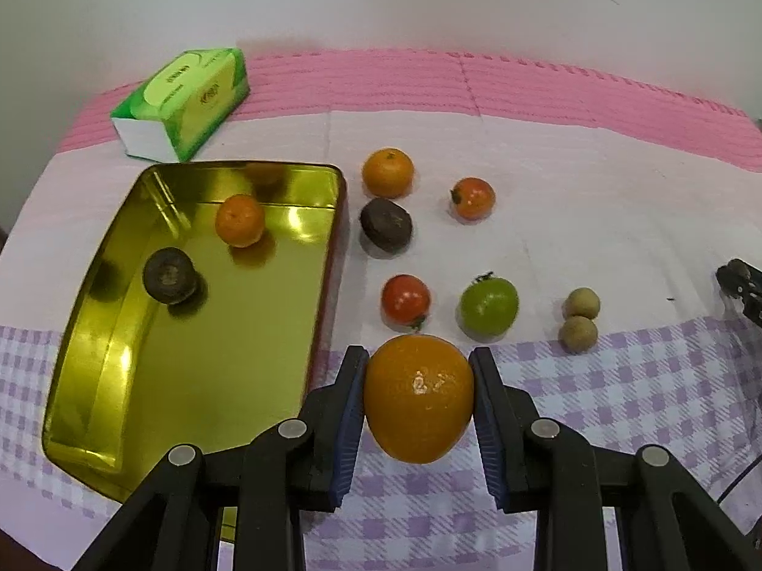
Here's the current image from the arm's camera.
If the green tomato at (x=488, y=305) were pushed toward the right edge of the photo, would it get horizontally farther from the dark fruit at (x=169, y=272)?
Yes
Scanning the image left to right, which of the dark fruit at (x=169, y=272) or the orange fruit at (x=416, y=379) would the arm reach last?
The orange fruit
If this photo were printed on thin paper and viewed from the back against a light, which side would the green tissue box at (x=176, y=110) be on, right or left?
Right
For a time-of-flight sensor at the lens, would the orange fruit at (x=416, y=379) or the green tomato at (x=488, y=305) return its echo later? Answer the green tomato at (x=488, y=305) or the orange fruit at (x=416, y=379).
The green tomato
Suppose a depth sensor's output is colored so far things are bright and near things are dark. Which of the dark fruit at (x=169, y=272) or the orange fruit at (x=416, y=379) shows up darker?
The orange fruit
